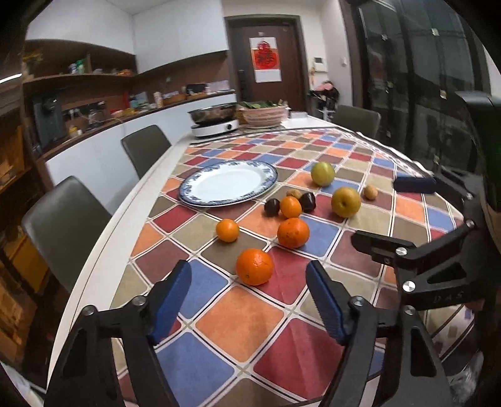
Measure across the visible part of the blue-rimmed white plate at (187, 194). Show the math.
Real size ≈ 21.7 cm
Opposite edges: (178, 188), (277, 177)
Size in pixels = √((277 - 178)² + (188 - 177)²) = 100 px
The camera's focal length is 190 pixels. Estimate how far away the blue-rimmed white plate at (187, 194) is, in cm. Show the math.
Distance = focal length × real size / size in pixels = 190 × 21.7 / 100 = 41.2 cm
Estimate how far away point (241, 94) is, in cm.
215.4
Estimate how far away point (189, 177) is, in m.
0.453
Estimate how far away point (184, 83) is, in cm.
181.4
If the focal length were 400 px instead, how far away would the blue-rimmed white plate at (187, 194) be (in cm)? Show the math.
Distance = focal length × real size / size in pixels = 400 × 21.7 / 100 = 86.8 cm
